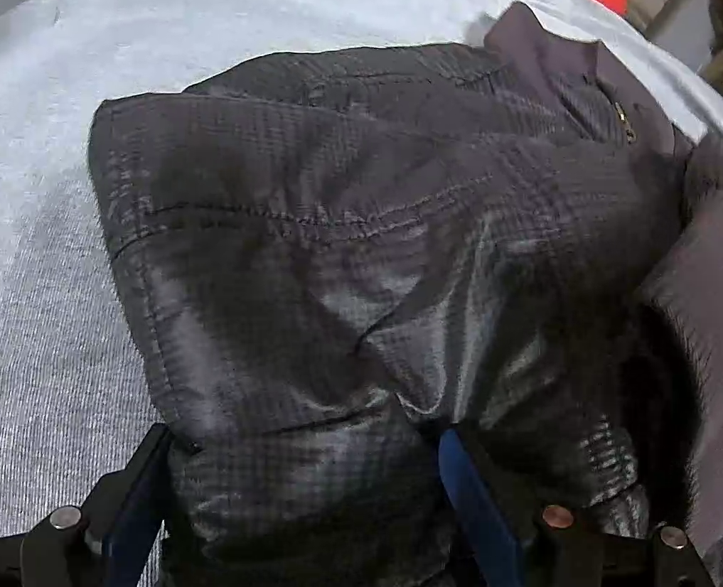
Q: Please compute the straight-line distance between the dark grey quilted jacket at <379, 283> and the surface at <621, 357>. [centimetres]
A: 8.7 centimetres
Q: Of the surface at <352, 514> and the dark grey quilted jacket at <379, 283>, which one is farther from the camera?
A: the dark grey quilted jacket at <379, 283>
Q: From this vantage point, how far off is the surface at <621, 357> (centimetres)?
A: 12.8 centimetres
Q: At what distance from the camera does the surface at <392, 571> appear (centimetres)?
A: 9.5 centimetres
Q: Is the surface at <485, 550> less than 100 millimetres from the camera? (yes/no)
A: yes
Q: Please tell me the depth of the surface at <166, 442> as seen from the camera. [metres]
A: 0.096 metres
